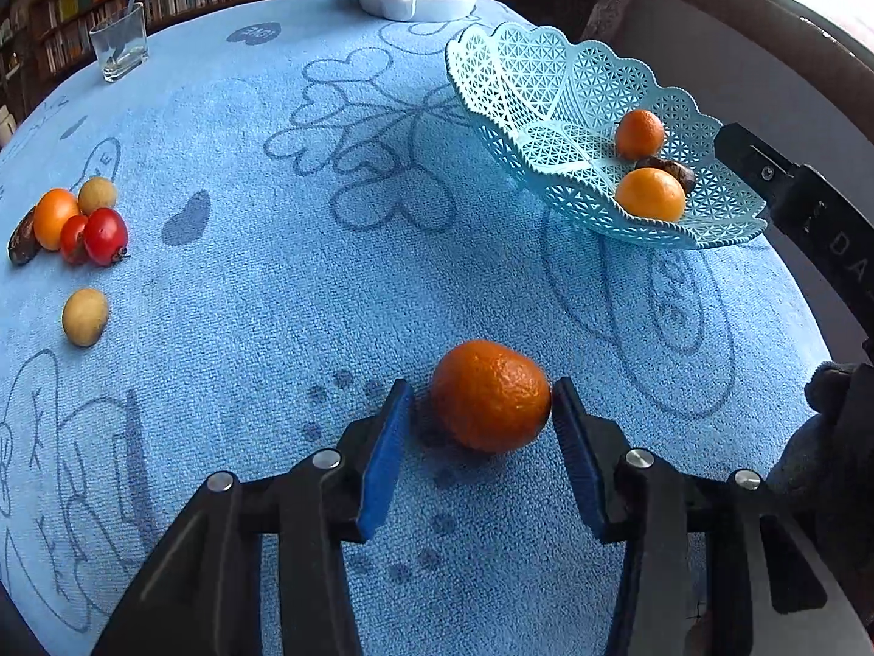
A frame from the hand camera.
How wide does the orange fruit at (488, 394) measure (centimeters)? 3.8 cm
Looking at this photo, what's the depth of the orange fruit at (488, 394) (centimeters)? 10.6 cm
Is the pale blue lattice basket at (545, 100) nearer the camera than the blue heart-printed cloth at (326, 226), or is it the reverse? The blue heart-printed cloth
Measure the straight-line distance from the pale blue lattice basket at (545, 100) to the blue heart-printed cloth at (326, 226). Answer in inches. 7.5 in
